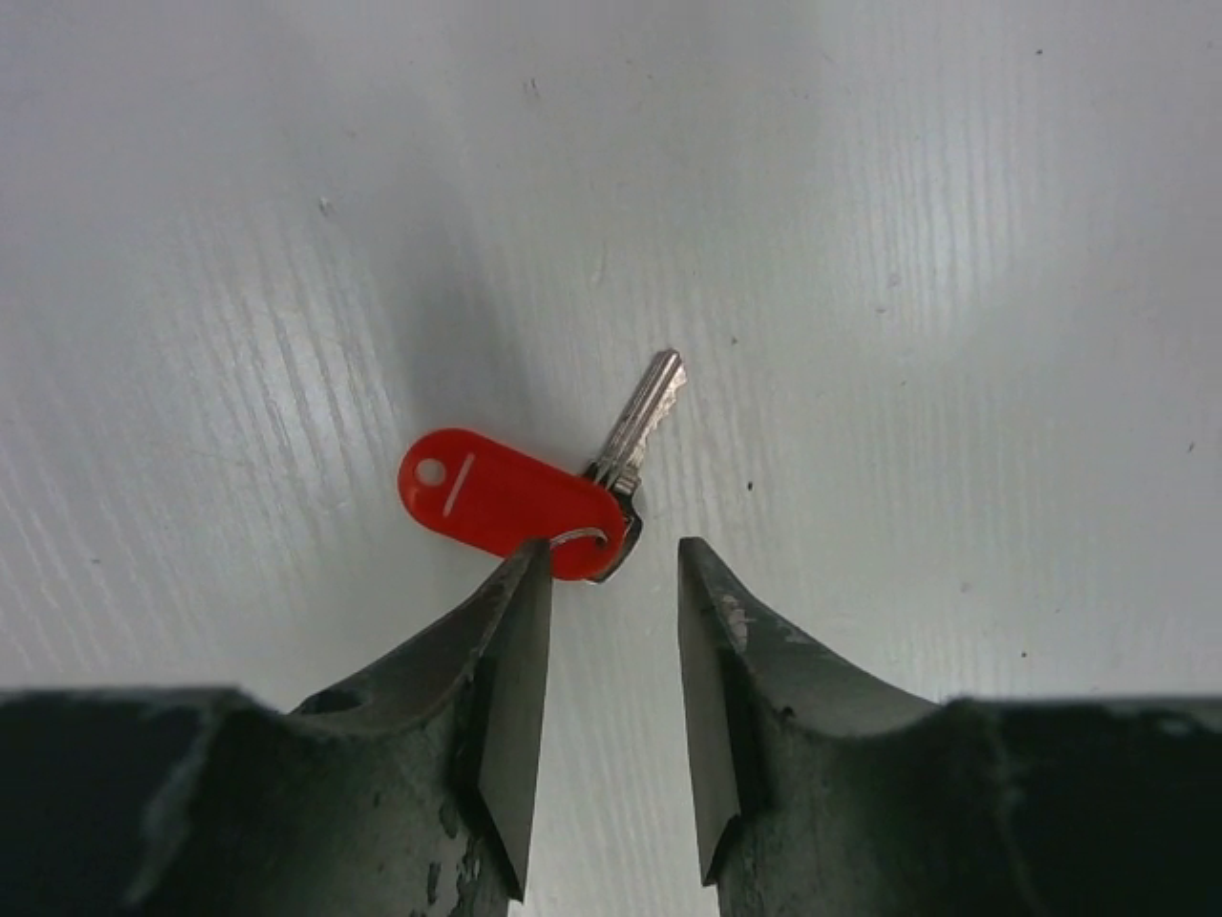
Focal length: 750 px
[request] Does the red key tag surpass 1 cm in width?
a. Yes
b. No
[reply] a
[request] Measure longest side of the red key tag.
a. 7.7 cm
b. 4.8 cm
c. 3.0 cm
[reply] b
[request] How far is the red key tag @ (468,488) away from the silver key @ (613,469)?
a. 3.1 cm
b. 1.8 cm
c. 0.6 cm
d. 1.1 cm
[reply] a
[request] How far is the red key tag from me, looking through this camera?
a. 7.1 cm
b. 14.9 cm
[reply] b
